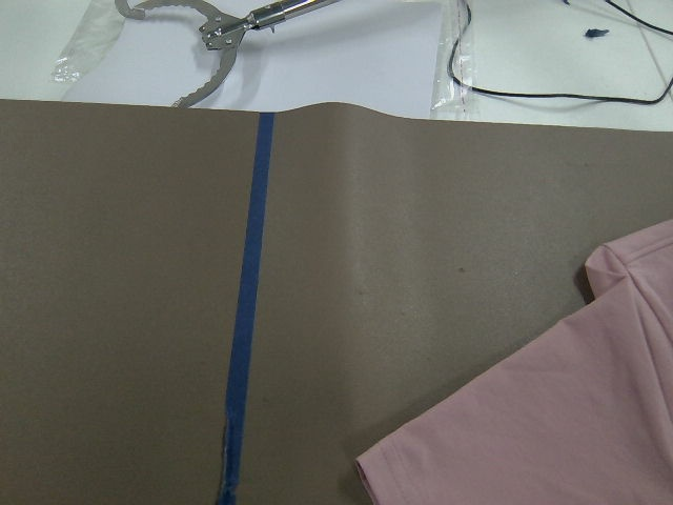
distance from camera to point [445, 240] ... 29.2 cm.
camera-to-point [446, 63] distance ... 52.0 cm.
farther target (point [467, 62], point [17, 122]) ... Point [467, 62].
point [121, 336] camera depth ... 25.3 cm.
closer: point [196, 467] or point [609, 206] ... Point [196, 467].
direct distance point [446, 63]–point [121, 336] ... 42.8 cm.
